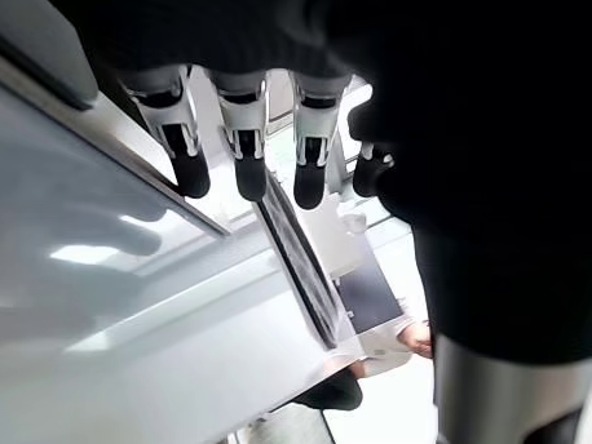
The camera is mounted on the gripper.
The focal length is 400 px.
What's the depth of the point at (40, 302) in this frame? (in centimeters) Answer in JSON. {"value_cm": 14.3}
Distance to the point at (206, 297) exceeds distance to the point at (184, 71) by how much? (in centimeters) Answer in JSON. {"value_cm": 12.4}
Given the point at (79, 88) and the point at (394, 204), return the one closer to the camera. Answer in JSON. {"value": "point at (394, 204)"}
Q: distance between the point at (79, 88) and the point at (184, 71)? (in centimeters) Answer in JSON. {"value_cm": 3.5}
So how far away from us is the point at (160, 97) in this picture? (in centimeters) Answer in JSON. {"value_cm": 12.8}
